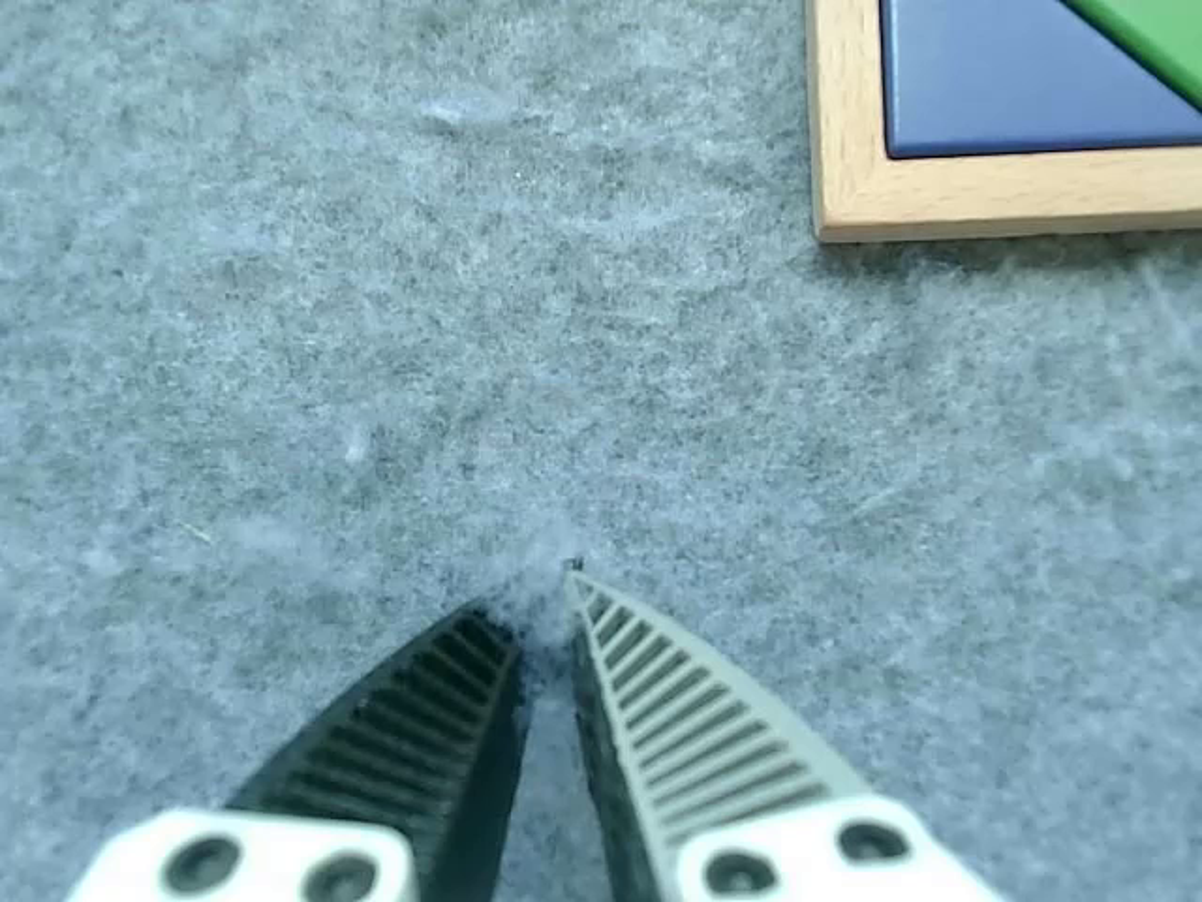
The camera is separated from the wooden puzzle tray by 0.127 metres.
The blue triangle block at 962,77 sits 0.129 metres from the camera.
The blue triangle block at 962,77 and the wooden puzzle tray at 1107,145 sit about 0.024 metres from each other.
